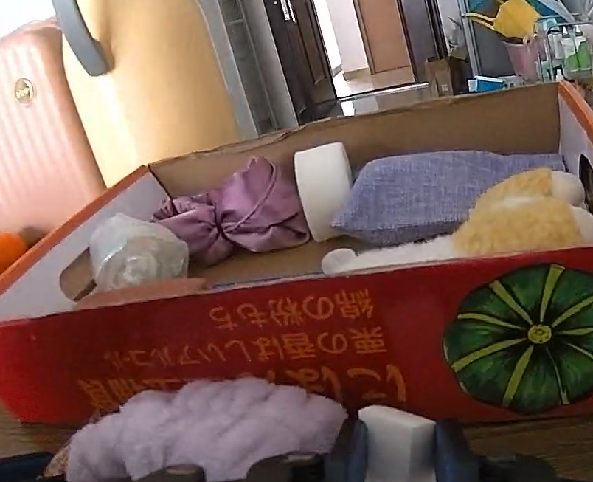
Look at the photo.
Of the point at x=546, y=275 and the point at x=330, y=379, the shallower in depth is the point at x=546, y=275.
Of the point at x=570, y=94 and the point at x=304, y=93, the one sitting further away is the point at x=304, y=93.
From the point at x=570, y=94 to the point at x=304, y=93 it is 402.2 cm.
